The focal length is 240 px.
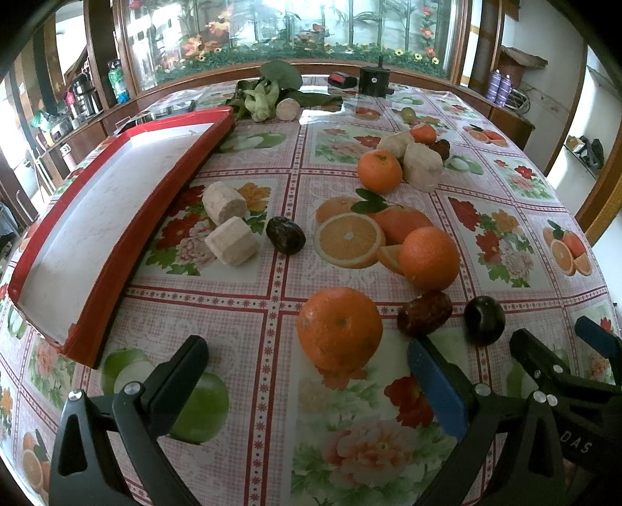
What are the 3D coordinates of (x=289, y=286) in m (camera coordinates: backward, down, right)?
(-0.133, 0.010, -0.010)

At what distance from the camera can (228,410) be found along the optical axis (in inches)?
3.70

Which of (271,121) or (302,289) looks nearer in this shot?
(302,289)

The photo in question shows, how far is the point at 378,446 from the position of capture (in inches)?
3.29

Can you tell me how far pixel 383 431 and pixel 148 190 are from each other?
0.264 m

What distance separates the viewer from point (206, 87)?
0.432 m

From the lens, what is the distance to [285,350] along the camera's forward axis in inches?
4.41

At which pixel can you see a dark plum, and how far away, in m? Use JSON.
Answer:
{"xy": [484, 320], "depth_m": 0.099}

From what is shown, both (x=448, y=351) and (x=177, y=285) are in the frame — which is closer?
(x=448, y=351)

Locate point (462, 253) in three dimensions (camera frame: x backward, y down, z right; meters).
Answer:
(-0.146, -0.011, 0.112)

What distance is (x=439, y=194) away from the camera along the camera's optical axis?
0.184 m

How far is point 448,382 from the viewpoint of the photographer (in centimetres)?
6.9

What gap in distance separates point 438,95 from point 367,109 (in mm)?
272

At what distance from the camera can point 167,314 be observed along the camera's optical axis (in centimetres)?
12.1

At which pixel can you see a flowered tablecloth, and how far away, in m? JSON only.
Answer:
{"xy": [272, 389], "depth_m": 0.101}

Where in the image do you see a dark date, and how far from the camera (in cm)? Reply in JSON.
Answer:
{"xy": [286, 240], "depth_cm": 13.3}

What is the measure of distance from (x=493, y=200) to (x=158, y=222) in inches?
12.12

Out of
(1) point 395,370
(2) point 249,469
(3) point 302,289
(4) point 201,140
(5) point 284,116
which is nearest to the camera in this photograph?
(2) point 249,469

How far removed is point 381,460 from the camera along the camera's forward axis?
79 millimetres

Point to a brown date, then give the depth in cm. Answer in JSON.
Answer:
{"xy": [425, 313], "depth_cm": 10.5}

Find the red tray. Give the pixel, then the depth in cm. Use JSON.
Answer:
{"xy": [157, 196], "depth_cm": 14.2}

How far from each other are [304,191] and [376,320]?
0.122 m

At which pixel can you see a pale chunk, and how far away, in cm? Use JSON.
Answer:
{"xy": [423, 167], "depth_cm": 16.9}
